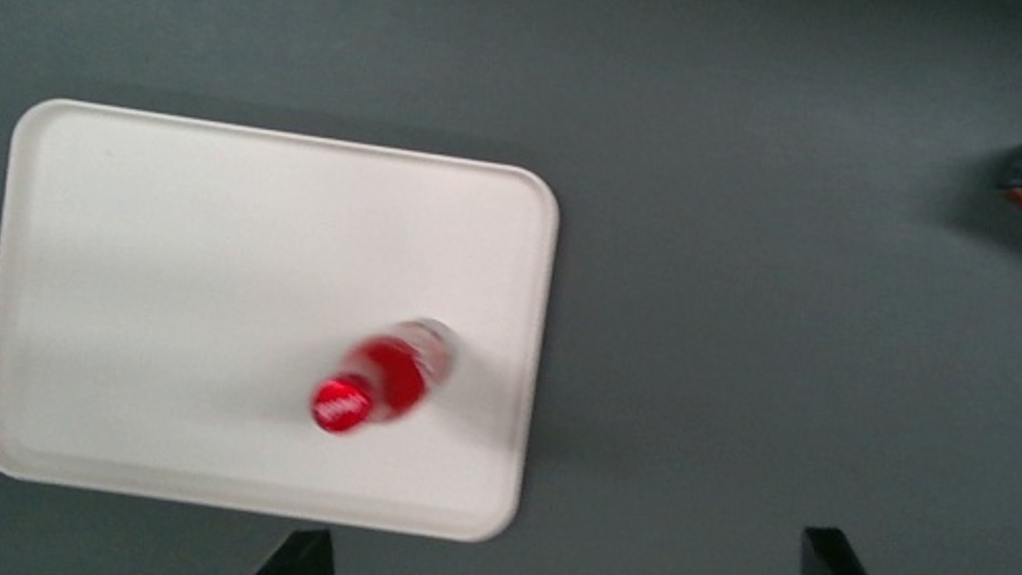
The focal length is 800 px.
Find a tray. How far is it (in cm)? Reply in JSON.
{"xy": [149, 229], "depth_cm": 55.4}
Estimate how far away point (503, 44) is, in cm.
56.0
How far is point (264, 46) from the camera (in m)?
0.55
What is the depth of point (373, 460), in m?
0.57
